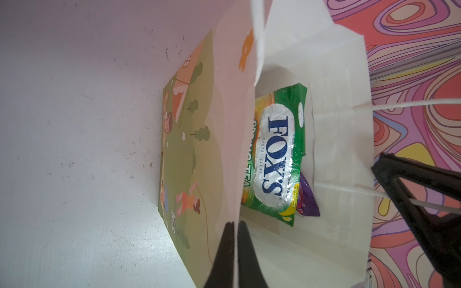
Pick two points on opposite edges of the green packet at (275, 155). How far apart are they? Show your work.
Actual size ≈ 12.3 cm
Opposite edges: (267, 214), (286, 87)
Size in the image = √((286 − 267)² + (214 − 87)²) = 128 px
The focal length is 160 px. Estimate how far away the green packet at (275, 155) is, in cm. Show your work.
Depth = focal length × actual size ÷ size in the image = 160 × 12.3 ÷ 128 = 15.4 cm
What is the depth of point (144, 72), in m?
0.294
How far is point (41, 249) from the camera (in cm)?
22.6
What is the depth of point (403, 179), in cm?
13.8
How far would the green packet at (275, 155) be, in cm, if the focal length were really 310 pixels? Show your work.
Depth = focal length × actual size ÷ size in the image = 310 × 12.3 ÷ 128 = 29.8 cm
